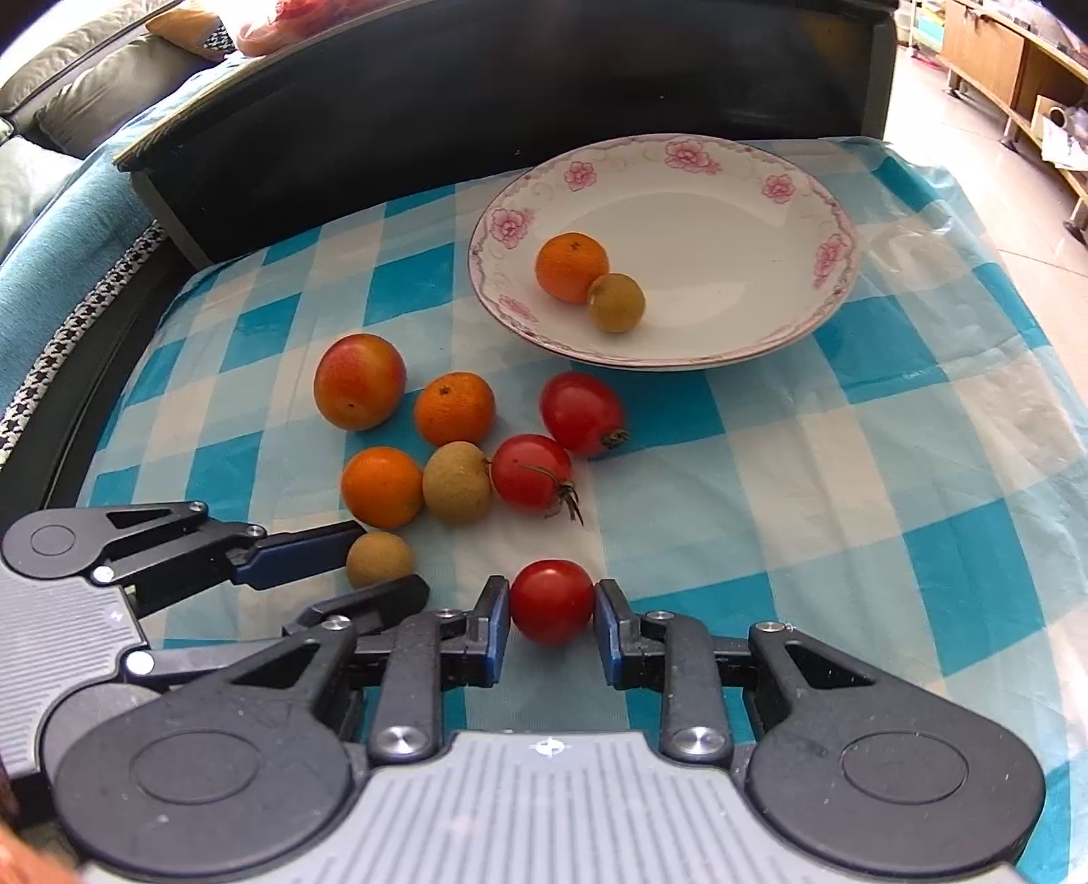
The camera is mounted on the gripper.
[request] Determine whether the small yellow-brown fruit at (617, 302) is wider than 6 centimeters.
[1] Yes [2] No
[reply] 2
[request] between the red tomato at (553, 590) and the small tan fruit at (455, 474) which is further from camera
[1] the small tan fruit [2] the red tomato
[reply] 1
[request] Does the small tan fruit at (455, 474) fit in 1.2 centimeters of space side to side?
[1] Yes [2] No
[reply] 2
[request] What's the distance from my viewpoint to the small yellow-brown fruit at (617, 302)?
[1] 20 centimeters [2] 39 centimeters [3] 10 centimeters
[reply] 1
